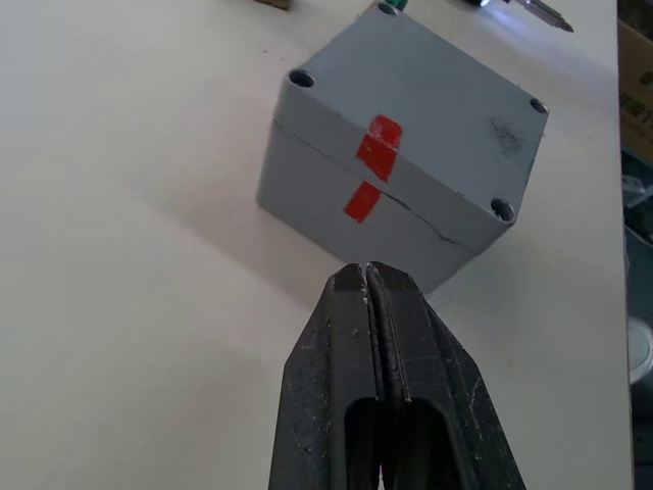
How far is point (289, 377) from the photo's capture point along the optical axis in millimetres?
62

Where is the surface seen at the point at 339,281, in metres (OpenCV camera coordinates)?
(0.002, 0.008, 0.081)

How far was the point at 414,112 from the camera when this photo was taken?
0.128 m

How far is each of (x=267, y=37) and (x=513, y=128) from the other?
14.4 cm

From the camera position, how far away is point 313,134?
0.123m

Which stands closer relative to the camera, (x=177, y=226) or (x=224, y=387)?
(x=224, y=387)

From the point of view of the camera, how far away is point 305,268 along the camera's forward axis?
6.04 inches

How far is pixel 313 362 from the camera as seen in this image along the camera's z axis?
0.064m

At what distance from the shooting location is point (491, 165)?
12.5cm

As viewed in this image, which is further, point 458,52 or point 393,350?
point 458,52

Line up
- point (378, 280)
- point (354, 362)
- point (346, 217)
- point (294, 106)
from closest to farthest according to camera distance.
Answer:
1. point (354, 362)
2. point (378, 280)
3. point (294, 106)
4. point (346, 217)

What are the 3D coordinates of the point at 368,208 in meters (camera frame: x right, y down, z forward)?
(0.014, -0.012, 0.133)

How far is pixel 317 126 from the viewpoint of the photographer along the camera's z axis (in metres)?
0.120

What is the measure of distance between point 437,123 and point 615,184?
189mm

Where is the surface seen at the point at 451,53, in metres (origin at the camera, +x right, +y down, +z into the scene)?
(0.048, -0.074, 0.155)

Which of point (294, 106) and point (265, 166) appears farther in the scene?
point (265, 166)

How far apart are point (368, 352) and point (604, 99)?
34.5 cm

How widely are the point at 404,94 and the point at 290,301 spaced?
0.081 m

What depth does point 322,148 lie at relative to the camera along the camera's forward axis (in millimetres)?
125

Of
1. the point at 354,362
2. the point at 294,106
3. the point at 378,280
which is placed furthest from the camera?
the point at 294,106

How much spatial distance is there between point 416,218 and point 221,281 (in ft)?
0.229

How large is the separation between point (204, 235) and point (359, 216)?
0.057 meters

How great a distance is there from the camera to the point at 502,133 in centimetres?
13.7
